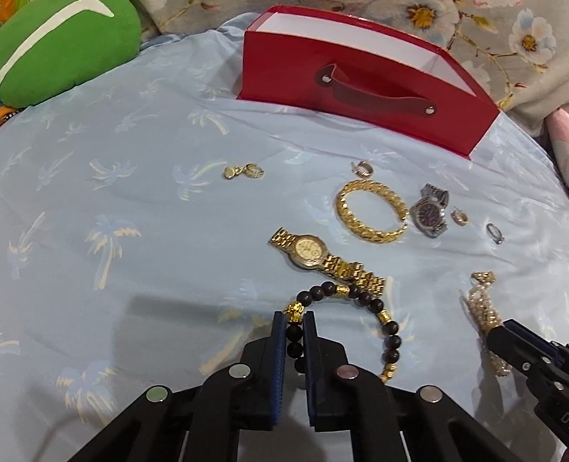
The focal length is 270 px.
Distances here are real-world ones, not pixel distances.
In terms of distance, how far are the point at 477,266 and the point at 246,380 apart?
20.4 cm

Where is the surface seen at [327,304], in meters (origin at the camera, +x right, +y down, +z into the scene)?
(0.024, 0.040, 0.144)

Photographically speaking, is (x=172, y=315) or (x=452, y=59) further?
(x=452, y=59)

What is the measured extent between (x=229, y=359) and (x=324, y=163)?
0.570 ft

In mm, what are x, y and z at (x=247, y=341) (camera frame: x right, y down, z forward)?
(-19, 54, 125)

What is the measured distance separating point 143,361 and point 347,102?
29.1cm

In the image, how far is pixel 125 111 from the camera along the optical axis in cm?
25.8

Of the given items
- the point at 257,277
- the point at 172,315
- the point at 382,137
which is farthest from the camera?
the point at 382,137

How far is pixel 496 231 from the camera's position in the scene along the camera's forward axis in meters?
0.217

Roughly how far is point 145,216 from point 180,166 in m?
0.056

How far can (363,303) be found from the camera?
0.142 meters

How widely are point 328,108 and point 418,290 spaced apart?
231 mm

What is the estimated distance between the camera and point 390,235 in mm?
179

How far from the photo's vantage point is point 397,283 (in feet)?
0.523

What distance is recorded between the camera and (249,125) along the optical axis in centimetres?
25.5

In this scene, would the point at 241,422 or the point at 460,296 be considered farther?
the point at 460,296

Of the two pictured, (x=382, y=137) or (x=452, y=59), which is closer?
(x=382, y=137)

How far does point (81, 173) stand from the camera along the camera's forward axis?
0.185m

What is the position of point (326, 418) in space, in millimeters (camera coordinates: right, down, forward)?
(11, 48, 57)

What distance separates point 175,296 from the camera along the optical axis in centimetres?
13.4

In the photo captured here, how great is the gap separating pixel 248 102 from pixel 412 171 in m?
0.197

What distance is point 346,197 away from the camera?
20.3cm

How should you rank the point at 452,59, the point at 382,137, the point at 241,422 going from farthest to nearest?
the point at 452,59 → the point at 382,137 → the point at 241,422
